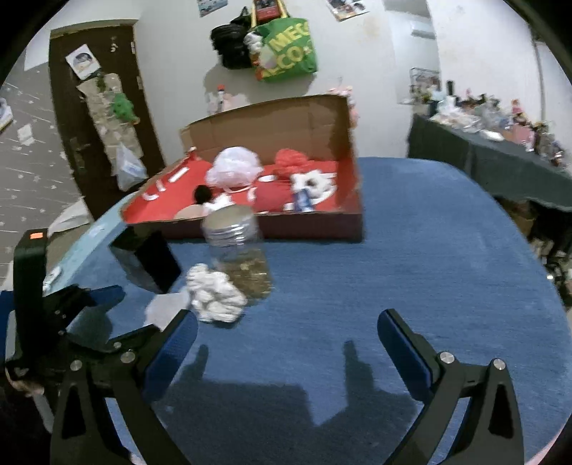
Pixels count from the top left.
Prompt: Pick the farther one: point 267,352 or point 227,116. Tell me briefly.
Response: I think point 227,116.

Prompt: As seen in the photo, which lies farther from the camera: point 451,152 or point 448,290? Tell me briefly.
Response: Point 451,152 is the more distant one.

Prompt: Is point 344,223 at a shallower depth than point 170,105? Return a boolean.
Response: True

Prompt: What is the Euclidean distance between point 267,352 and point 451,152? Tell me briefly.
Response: ~35.6 inches

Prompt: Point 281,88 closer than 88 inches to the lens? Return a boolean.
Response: True

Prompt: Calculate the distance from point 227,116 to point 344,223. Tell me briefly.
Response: About 14.4 inches, straight-line.

